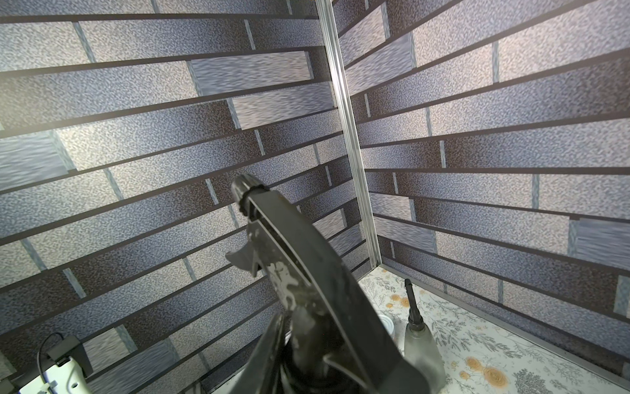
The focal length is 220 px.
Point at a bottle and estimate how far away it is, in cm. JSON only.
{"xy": [423, 356], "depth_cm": 46.3}
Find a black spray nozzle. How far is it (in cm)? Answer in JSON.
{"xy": [416, 322], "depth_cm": 45.9}
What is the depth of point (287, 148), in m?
0.719
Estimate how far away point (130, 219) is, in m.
0.523
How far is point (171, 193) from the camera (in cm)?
56.1
